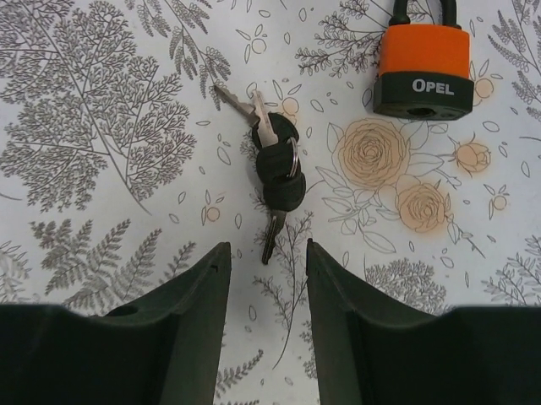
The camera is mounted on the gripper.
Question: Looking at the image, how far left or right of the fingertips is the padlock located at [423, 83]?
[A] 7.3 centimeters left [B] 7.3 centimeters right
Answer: B

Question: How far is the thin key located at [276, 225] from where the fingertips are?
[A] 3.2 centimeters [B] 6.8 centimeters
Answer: A

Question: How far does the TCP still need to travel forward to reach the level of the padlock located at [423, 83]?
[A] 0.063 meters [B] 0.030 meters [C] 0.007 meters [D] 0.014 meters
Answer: A

